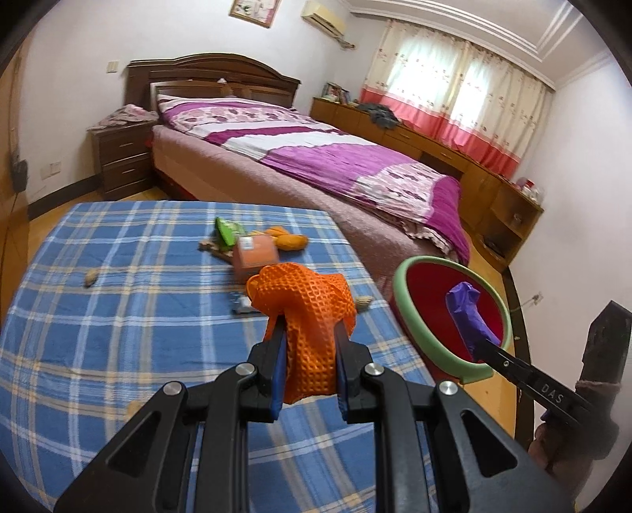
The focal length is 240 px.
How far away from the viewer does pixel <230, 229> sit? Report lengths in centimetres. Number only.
33.8
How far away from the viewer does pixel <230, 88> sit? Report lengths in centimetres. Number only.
174.8
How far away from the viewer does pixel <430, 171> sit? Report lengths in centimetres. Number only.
173.2
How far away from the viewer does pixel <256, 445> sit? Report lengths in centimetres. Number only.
15.7
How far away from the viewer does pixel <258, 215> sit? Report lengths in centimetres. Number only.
44.0
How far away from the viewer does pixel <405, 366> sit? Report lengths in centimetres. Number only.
26.2
